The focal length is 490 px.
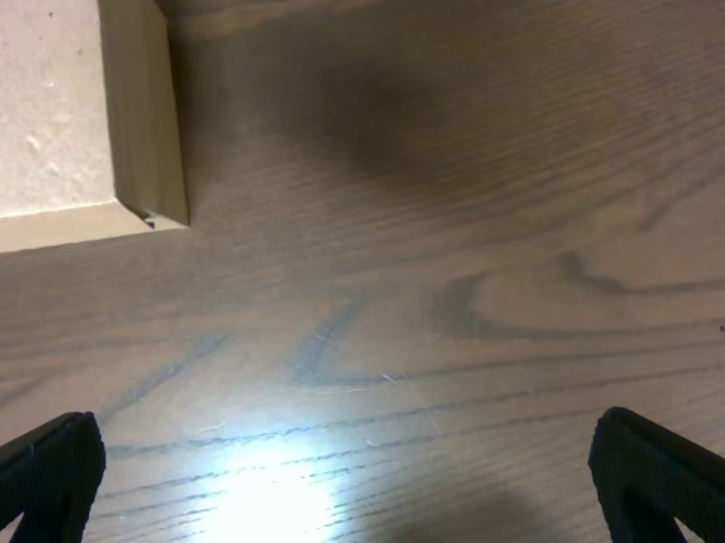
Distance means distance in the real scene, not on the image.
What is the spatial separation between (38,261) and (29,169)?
122 mm

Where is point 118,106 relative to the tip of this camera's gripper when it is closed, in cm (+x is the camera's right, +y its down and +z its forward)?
(-9.8, -10.5, 10.7)

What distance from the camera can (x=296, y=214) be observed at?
0.295 m

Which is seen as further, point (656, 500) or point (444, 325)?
point (444, 325)

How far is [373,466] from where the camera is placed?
291 millimetres

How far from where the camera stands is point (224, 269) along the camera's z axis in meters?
0.291

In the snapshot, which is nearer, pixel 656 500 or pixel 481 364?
pixel 656 500

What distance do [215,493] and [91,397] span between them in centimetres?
9.4

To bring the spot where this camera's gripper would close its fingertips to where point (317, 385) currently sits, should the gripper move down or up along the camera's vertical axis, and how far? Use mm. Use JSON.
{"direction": "down", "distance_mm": 33}

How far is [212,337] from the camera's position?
0.289 metres

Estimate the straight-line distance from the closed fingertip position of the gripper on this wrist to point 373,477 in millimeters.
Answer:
215

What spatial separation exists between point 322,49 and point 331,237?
4.63 inches

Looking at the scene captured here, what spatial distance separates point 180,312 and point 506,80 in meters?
0.245

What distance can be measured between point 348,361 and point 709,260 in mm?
227

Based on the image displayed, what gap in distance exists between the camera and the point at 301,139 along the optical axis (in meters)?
0.298

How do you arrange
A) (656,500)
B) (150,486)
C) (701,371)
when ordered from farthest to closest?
1. (701,371)
2. (150,486)
3. (656,500)

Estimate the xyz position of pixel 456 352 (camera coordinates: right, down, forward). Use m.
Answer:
(0.056, 0.048, 0.297)

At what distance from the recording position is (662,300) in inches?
12.01

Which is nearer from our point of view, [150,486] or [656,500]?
[656,500]

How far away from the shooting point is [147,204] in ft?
0.711

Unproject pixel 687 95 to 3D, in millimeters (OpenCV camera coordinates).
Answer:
(200, -109, 312)

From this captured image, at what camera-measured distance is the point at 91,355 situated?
285 mm

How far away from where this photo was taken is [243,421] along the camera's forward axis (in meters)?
0.288

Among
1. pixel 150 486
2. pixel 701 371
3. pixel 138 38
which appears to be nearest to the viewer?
pixel 138 38

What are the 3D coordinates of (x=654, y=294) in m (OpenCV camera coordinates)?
(0.176, 0.014, 0.305)

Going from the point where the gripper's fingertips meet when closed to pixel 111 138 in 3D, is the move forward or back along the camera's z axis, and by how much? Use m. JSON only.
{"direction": "forward", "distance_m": 0.097}

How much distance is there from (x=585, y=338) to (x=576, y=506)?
9.9cm
